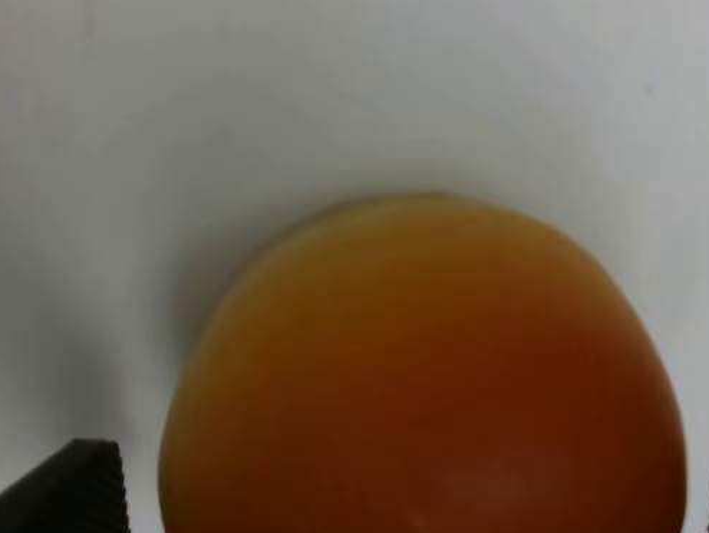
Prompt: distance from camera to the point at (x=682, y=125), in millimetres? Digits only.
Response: 134

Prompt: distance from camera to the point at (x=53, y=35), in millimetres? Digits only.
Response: 113

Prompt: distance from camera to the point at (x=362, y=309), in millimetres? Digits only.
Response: 104

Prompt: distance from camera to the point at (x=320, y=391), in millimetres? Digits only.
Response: 99

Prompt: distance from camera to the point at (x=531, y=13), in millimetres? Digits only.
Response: 122

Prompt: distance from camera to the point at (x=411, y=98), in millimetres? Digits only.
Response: 125

